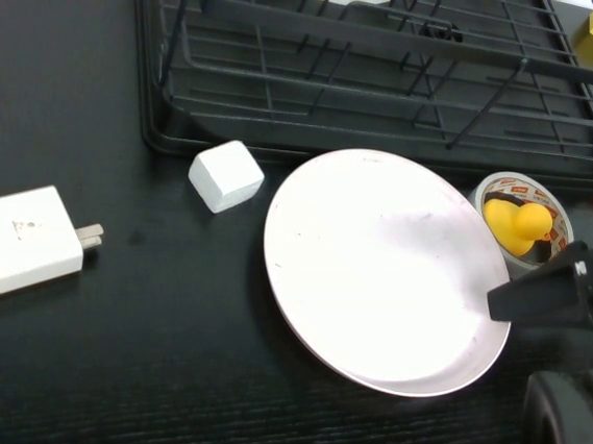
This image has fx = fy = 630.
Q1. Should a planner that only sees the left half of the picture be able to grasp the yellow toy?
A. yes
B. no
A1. B

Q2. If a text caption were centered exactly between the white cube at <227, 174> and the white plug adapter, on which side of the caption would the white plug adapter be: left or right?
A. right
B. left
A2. B

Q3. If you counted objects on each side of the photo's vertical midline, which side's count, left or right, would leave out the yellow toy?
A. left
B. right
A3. A

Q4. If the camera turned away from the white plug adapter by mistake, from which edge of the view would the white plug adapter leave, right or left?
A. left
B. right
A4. A

